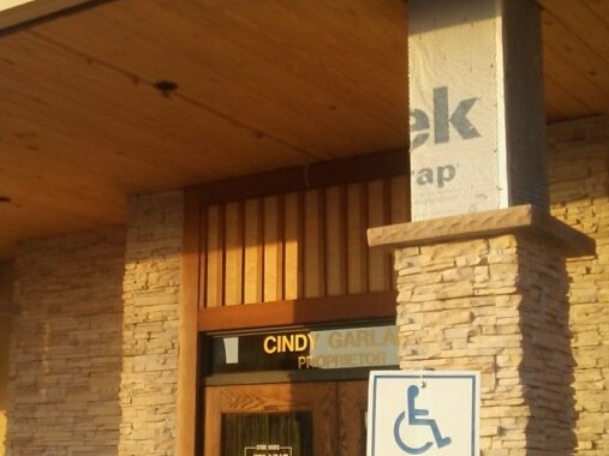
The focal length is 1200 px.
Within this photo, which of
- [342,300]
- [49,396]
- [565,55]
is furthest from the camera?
[49,396]

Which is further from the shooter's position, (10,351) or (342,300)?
(10,351)

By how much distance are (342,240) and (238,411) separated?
4.92 ft

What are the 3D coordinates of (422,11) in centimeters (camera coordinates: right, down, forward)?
(59, -109, 606)

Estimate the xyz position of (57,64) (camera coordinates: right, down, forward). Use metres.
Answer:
(-1.45, -0.96, 6.93)

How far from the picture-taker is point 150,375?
9533mm

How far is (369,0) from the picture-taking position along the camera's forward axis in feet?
20.1

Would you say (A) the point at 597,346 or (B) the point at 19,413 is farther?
(B) the point at 19,413

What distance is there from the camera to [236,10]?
6.20 meters

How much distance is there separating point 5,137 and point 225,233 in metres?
1.91

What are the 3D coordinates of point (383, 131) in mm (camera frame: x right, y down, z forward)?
(537, -660, 8240)

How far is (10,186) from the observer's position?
968 cm

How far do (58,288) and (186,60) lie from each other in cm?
504

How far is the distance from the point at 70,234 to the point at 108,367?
144 cm

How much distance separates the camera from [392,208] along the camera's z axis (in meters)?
8.52

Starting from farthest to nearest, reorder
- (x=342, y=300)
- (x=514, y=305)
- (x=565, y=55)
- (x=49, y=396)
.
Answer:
(x=49, y=396) → (x=342, y=300) → (x=565, y=55) → (x=514, y=305)

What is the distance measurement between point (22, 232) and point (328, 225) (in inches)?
152

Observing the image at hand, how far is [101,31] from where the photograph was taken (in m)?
6.46

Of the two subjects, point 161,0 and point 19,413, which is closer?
point 161,0

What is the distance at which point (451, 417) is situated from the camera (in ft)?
12.5

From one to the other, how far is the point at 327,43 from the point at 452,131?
114cm

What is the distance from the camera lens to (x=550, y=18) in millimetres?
6307

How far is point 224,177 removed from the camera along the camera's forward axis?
30.7 feet
